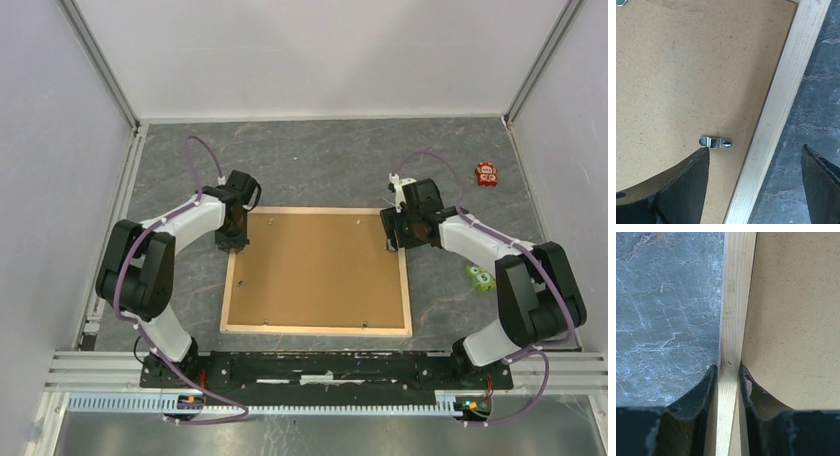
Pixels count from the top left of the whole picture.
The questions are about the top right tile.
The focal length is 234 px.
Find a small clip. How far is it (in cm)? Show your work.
Location: (715, 141)
Edges: (698, 141), (732, 144)
Apparent span = √((732 - 698)² + (144 - 141)²) = 34 px
Physical span ≈ 2.5 cm
Distance from the camera = focal length × physical span / apparent span = 234 × 2.5 / 34 = 17.2 cm
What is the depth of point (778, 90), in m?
0.154
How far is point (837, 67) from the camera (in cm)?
15.0
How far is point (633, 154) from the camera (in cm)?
17.4
